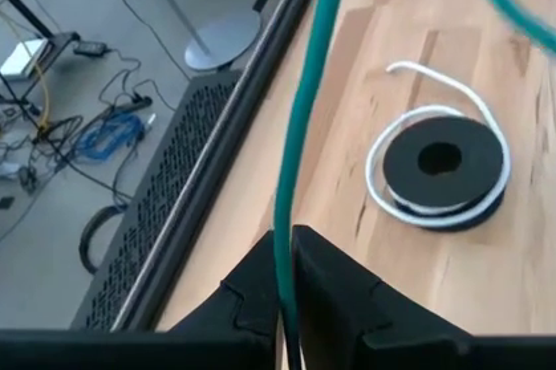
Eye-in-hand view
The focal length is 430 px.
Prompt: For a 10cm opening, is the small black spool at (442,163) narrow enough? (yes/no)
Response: yes

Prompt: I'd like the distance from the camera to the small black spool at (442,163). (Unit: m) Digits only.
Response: 0.265

